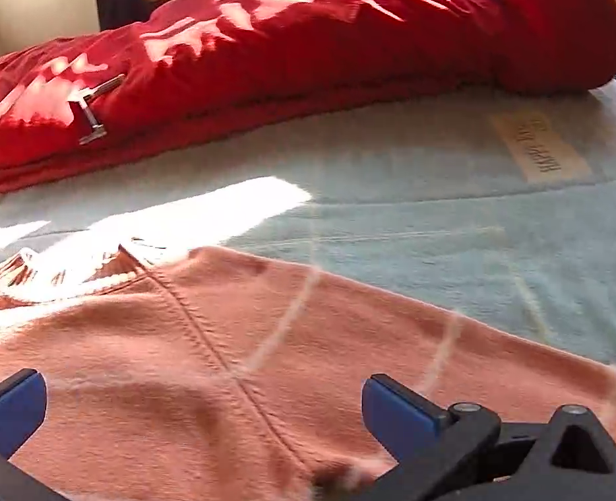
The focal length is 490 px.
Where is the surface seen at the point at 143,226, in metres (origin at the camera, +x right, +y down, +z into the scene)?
(-0.122, -0.019, 0.352)

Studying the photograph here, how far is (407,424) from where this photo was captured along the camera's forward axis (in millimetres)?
110

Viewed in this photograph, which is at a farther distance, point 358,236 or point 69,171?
point 69,171

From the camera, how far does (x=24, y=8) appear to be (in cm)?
187.6

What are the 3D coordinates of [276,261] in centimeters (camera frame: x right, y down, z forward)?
(-1.9, 0.6, 29.9)

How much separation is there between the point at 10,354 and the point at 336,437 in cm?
20.6

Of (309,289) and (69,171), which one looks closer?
(309,289)

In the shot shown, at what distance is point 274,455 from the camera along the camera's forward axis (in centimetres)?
19.7

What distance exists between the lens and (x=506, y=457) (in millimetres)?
83

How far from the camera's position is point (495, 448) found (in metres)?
0.08

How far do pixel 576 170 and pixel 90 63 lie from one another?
0.44m

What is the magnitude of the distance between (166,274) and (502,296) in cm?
20.9

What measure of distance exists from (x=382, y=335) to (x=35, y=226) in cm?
29.4

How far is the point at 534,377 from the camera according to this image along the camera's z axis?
0.751 feet

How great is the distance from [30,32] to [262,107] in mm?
2209

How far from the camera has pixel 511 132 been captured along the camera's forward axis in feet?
1.38

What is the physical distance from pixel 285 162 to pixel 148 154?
4.97 inches

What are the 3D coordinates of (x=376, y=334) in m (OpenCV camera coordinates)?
(0.037, 0.044, 0.256)

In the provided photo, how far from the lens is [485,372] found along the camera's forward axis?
0.23m

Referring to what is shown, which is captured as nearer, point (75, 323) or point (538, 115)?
point (75, 323)

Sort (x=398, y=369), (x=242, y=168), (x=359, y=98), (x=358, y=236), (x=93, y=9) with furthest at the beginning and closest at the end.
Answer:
(x=93, y=9) > (x=359, y=98) > (x=242, y=168) > (x=358, y=236) > (x=398, y=369)

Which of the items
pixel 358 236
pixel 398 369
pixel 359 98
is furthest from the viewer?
pixel 359 98

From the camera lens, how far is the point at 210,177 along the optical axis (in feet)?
1.29
